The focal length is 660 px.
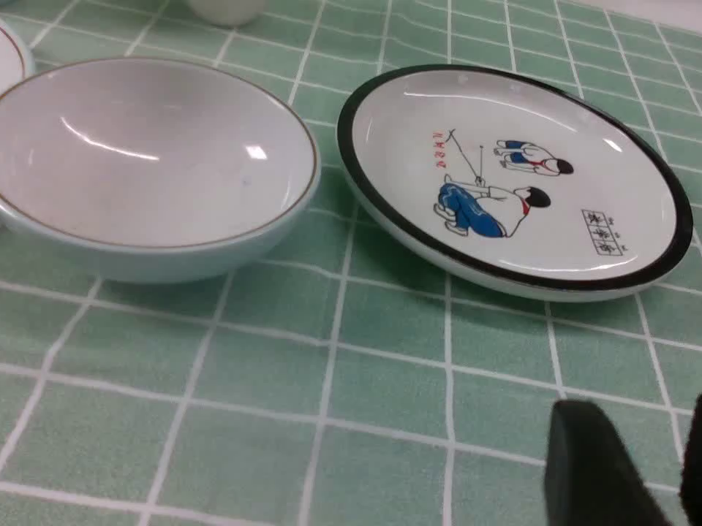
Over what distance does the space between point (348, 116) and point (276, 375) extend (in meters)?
0.155

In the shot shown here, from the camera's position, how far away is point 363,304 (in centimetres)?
28.8

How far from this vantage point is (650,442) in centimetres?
26.0

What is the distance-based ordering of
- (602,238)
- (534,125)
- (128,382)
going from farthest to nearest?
1. (534,125)
2. (602,238)
3. (128,382)

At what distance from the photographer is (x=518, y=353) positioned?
0.927 ft

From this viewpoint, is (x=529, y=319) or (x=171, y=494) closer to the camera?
(x=171, y=494)

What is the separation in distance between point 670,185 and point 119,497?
0.309 m

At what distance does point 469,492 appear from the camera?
0.232 meters

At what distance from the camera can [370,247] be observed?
12.41 inches

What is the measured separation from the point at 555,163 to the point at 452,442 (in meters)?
0.205

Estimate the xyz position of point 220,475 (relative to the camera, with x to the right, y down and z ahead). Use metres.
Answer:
(-0.043, 0.071, 0.223)

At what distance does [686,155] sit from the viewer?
1.411 feet

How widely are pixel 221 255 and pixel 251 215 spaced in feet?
0.182

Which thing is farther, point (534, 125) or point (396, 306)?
point (534, 125)

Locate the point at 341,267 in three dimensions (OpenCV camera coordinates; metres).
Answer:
(-0.004, 0.002, 0.302)

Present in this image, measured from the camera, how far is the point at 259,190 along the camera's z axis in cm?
30.1

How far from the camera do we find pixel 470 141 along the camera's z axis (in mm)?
385

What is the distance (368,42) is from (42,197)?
262 mm

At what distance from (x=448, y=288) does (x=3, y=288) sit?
0.181m

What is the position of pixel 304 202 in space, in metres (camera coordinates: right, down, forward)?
(-0.018, -0.023, 0.259)

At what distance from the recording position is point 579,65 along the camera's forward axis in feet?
1.637

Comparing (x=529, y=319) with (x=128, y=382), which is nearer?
(x=128, y=382)

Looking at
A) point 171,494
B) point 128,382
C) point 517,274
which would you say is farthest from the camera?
point 517,274
